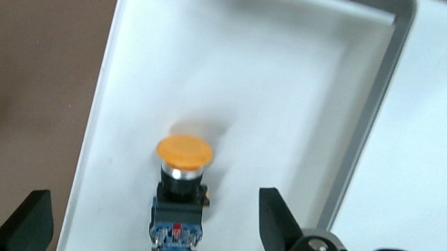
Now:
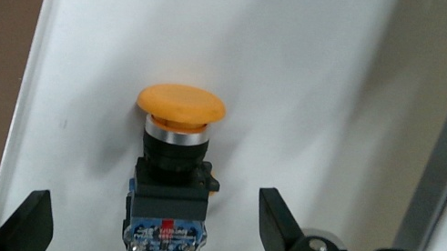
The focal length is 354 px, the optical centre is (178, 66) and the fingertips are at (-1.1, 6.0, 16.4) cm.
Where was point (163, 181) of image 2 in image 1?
[174, 199]
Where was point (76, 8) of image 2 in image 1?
[116, 89]
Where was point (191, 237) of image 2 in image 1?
[192, 235]
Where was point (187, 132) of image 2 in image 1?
[188, 170]
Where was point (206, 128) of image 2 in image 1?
[199, 168]
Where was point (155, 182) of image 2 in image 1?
[169, 200]
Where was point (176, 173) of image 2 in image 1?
[181, 195]
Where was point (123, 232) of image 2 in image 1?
[149, 230]
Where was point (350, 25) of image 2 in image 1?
[301, 92]
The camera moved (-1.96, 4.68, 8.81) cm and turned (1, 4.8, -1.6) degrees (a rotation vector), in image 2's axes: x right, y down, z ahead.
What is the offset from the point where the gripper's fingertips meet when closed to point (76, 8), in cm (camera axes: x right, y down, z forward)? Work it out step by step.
In image 1: (116, 89)
Lens distortion: small
Without the rotation = (116, 89) rotated by (-1, -4.8, 1.6) degrees = (84, 94)
Parallax in y = 94 - 8 = 86 px
Pixels from centre = 94 - 66 = 28 px
Depth = (focal length * move down - pixels from centre * move ahead) / parallax = (354 * 4.68 - 28 * 8.81) / 86 = (1656.72 - 246.68) / 86 = 1410.04 / 86 = 16.4 cm
Right of the camera = (x - centre x) * depth / focal length = (76 - 178) * 16.4 / 354 = -4.7 cm
Down from the camera = (y - centre y) * depth / focal length = (8 - 66) * 16.4 / 354 = -2.7 cm
Offset = (right, down, depth) - fingertips = (-4.7, -2.7, 16.4) - (-1.1, 6.0, 16.4) = (-3.6, -8.7, 0.0) cm
Would the fingertips close on that exact spot? no
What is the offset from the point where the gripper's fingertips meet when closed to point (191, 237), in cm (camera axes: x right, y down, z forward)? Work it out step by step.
In image 1: (192, 235)
Lens distortion: small
Without the rotation = (192, 235) rotated by (-1, -4.8, 1.6) degrees = (157, 243)
Parallax in x = 157 - 191 = -34 px
Pixels from centre = 157 - 178 = -21 px
Depth = (focal length * move right - pixels from centre * move ahead) / parallax = (354 * (-1.96) - (-21) * 8.81) / (-34) = (-693.84 - (-185.01)) / (-34) = -508.83 / (-34) = 15.0 cm
Right of the camera = (x - centre x) * depth / focal length = (191 - 178) * 15.0 / 354 = 0.6 cm
Down from the camera = (y - centre y) * depth / focal length = (237 - 66) * 15.0 / 354 = 7.2 cm
Offset = (right, down, depth) - fingertips = (0.6, 7.2, 15.0) - (-1.1, 6.0, 16.4) = (1.7, 1.2, -1.4) cm
Would the fingertips close on that exact spot? maybe
